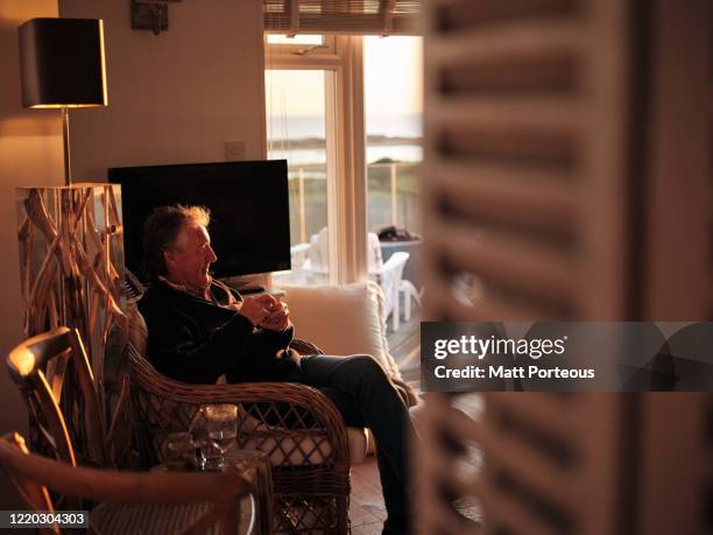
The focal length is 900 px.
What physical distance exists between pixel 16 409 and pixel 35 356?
1.17 metres

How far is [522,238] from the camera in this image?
46 cm

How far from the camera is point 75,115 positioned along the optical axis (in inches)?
151

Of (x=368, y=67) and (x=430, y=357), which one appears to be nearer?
(x=430, y=357)

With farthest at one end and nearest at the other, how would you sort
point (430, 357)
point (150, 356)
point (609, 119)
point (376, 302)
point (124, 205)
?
point (376, 302) → point (124, 205) → point (150, 356) → point (430, 357) → point (609, 119)

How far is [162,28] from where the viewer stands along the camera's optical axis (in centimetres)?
404

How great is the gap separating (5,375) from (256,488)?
45.2 inches

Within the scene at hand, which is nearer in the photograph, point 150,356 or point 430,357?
point 430,357

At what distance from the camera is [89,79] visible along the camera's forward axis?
2918 mm

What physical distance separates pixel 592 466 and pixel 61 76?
9.00 feet

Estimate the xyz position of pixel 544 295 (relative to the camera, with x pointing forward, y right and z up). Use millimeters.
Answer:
(448, 94, -14)

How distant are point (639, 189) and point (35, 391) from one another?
184cm

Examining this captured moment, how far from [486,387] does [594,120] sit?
0.65ft

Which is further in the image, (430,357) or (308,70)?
(308,70)

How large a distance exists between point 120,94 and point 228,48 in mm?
575

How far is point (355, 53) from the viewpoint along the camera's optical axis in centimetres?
465

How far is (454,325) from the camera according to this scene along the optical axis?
0.57m

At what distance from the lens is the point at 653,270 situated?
0.41m

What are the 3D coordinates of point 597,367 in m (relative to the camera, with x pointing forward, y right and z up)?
(0.45, 0.12, -0.05)

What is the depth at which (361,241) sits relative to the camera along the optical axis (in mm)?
4777

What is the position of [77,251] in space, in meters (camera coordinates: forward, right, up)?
(2.72, -0.85, 0.05)

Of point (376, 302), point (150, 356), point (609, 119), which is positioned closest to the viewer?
point (609, 119)

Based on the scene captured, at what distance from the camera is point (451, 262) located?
0.52 m
